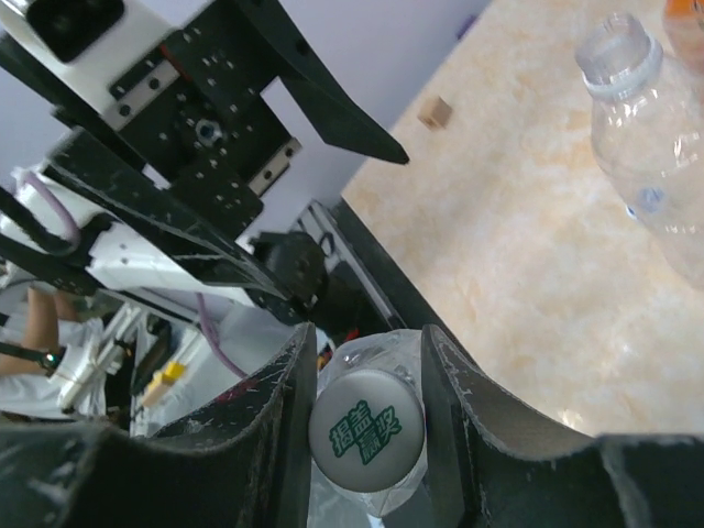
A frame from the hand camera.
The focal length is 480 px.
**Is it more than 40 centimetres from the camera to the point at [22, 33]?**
no

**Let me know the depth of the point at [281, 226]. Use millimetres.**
850 millimetres

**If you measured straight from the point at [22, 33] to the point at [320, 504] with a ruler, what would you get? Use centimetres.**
44.5 centimetres

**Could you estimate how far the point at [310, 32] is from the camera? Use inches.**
28.3 inches

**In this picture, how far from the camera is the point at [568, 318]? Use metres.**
0.375 metres

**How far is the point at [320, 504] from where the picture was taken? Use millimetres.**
478 millimetres

